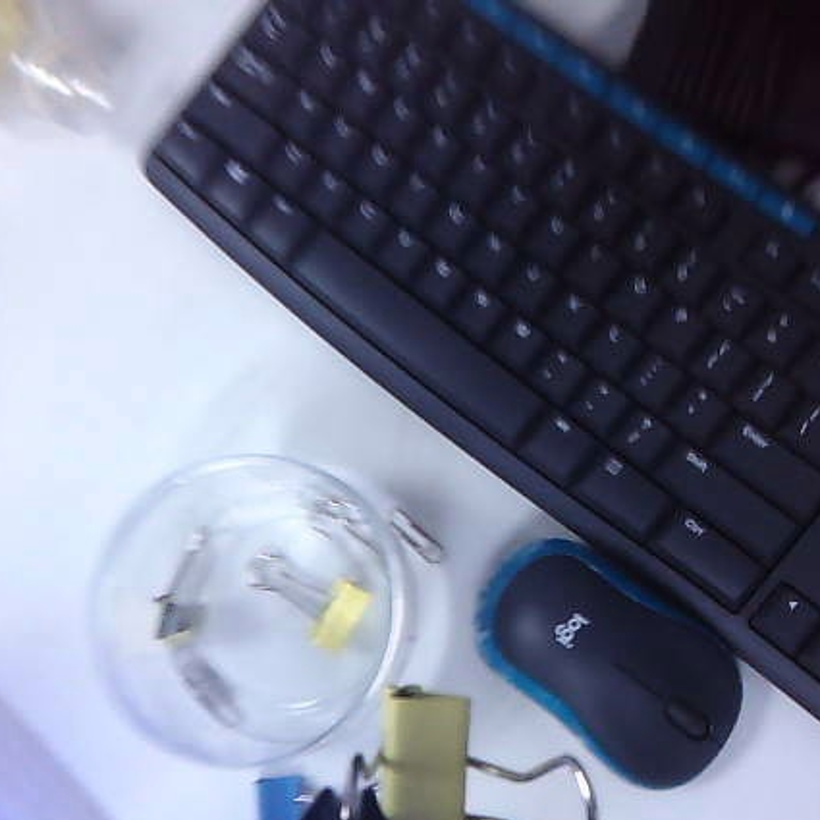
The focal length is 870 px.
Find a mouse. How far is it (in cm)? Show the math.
Pixel: (624, 666)
Opposite edges: (502, 565), (721, 748)
Size in pixels = √((721 − 502)² + (748 − 565)²) = 285 px
Real size ≈ 9.7 cm
Distance = focal length × real size / size in pixels = 870 × 9.7 / 285 = 29.6 cm
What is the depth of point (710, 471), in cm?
30.9
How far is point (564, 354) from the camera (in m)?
0.321
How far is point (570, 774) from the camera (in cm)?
31.8
